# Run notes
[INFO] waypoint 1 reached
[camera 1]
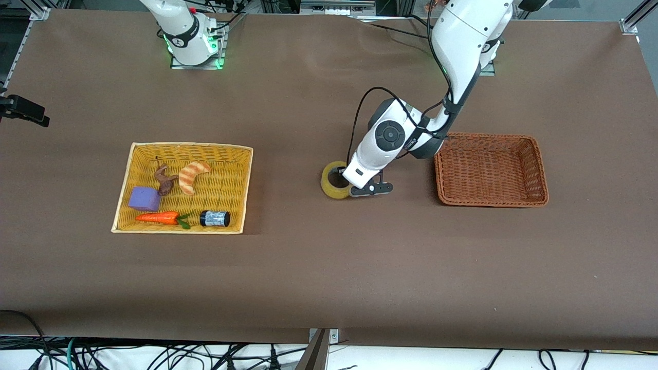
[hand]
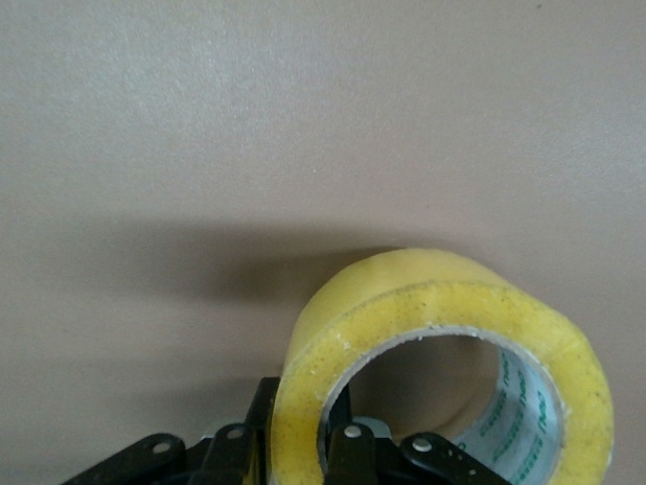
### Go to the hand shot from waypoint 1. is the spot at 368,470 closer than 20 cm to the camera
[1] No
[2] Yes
2

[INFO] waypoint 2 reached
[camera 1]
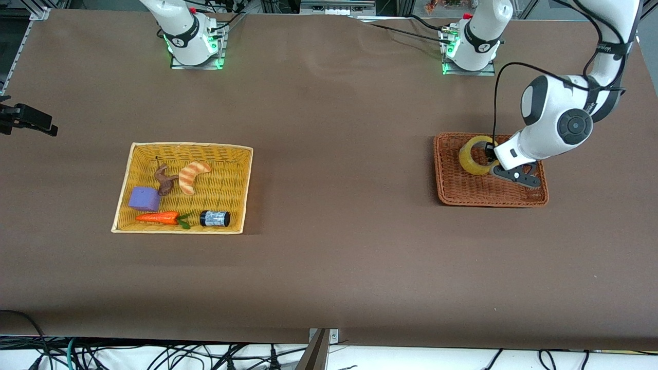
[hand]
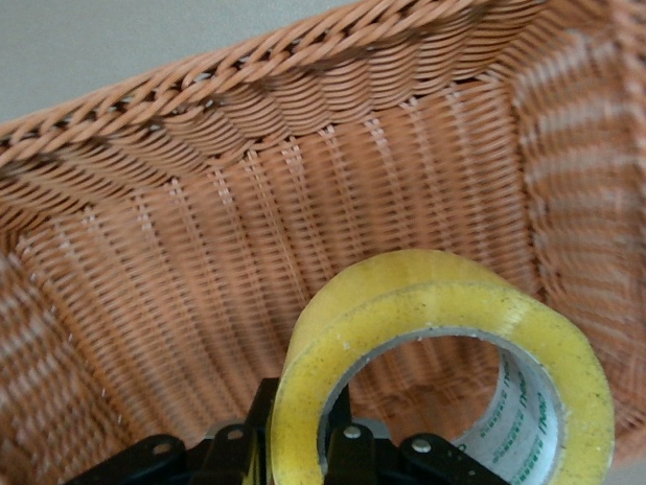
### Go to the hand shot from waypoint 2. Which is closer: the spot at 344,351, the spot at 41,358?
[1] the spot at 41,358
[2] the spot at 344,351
2

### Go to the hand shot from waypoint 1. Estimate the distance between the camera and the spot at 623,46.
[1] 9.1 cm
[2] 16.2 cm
2

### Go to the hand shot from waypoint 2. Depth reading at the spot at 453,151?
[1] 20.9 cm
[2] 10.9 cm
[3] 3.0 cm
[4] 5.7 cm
1

